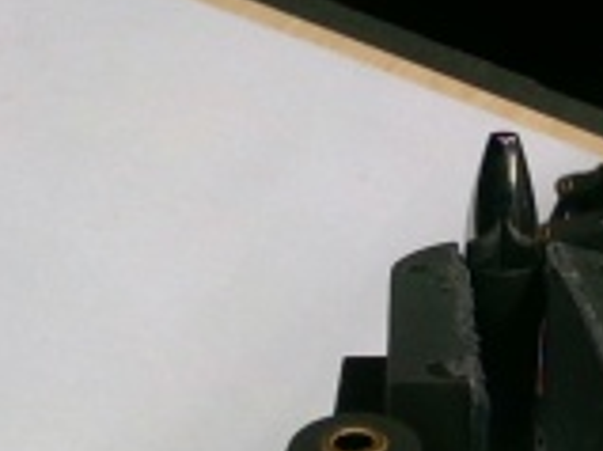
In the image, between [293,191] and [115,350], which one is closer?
[115,350]

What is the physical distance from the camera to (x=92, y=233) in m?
0.346

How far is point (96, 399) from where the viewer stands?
0.287 m

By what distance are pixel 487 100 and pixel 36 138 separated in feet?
0.754

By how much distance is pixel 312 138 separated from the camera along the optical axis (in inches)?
15.99

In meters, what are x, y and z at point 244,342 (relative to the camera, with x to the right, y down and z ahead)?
(-0.020, 0.044, 0.309)

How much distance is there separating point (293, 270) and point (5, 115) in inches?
6.17

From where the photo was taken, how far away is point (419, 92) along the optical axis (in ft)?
1.461

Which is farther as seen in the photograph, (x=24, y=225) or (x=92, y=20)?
(x=92, y=20)

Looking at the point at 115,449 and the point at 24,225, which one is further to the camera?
the point at 24,225

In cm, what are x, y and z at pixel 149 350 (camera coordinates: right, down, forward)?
(-5.2, 4.5, 30.4)

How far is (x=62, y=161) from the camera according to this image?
377 millimetres

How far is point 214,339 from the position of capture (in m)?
0.309

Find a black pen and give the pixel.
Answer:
(502, 373)

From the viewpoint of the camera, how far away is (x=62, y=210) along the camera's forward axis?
13.95 inches

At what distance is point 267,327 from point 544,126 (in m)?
0.209

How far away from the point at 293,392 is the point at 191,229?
0.092m

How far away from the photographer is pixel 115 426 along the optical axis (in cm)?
28.0
